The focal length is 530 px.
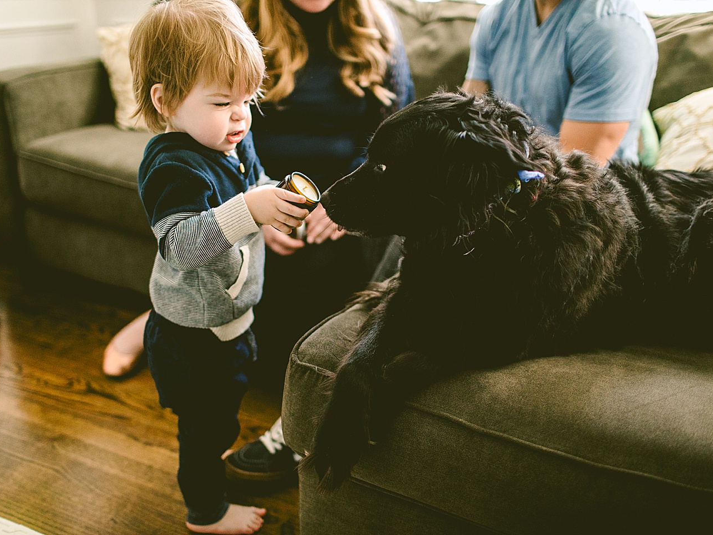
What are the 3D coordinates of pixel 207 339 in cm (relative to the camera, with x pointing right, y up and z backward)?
(-33, -16, -115)

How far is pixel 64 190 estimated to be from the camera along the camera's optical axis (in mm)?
2111

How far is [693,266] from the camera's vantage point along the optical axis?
1.10 meters

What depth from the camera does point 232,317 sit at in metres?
1.15

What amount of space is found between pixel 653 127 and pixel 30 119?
2404mm

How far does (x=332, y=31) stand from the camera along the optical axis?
162cm

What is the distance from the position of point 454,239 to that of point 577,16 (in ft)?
2.96

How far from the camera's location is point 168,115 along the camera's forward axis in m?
1.05

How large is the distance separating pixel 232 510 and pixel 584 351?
0.93m

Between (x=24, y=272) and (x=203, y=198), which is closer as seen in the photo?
(x=203, y=198)

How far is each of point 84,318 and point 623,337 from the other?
1.99 meters

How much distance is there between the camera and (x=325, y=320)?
1.21 m

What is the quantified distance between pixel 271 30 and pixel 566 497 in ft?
4.49

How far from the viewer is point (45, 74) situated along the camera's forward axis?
230 cm

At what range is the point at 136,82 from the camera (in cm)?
105

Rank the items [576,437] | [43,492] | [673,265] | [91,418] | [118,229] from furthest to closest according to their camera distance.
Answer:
[118,229]
[91,418]
[43,492]
[673,265]
[576,437]

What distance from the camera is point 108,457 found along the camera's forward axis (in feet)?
4.92

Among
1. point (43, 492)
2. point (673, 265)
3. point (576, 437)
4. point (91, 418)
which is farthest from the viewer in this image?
point (91, 418)

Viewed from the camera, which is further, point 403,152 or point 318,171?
point 318,171

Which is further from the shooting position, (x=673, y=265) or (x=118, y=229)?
(x=118, y=229)

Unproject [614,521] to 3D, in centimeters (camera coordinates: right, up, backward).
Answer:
(42, -42, -87)

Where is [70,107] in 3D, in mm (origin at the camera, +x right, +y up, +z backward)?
(-1326, 740, -2424)

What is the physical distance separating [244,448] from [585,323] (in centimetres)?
96
